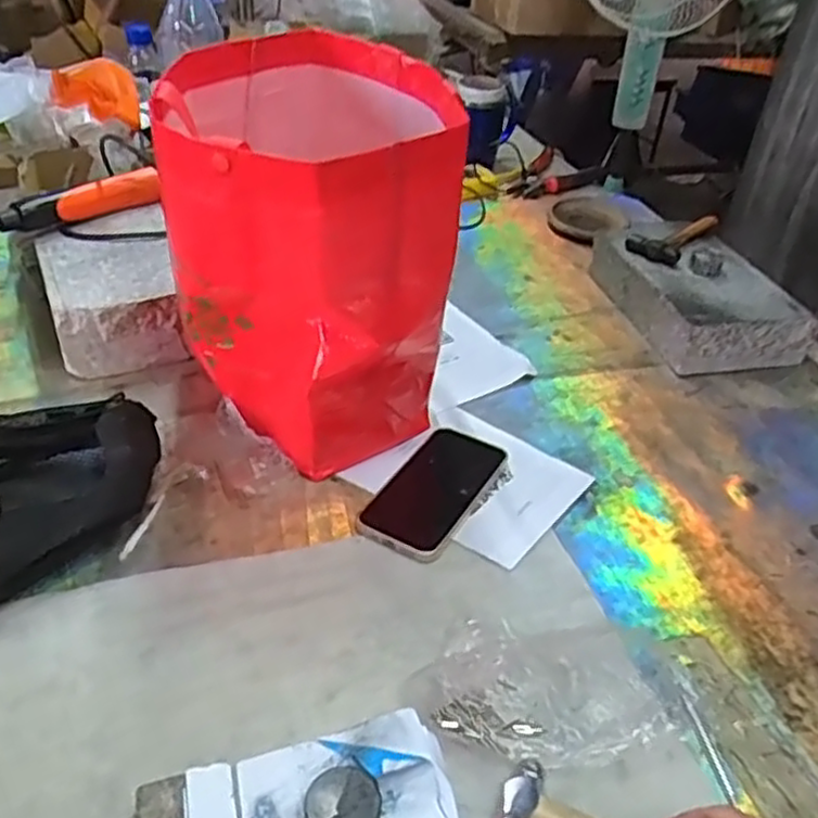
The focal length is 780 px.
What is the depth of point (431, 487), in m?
0.651
